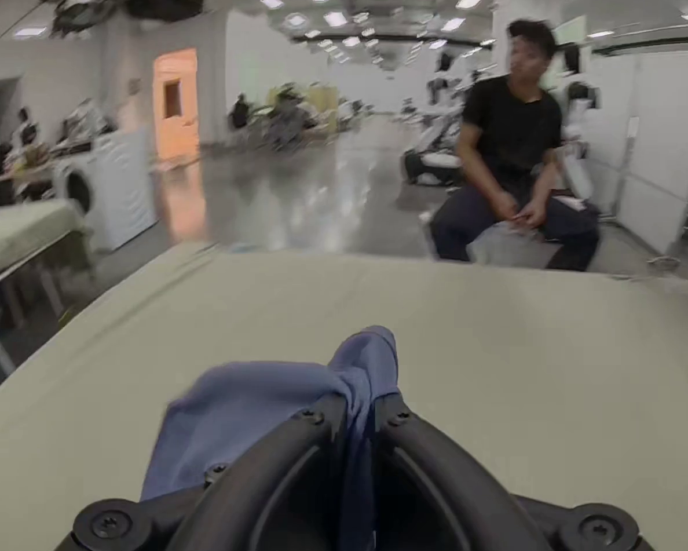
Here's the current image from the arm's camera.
nearer to lens (point x=414, y=334 / point x=508, y=28):
Point x=414, y=334.
excess range of point x=127, y=80 relative to point x=590, y=88:
3487 millimeters.
point x=398, y=323 distance from lens:
694 millimeters.
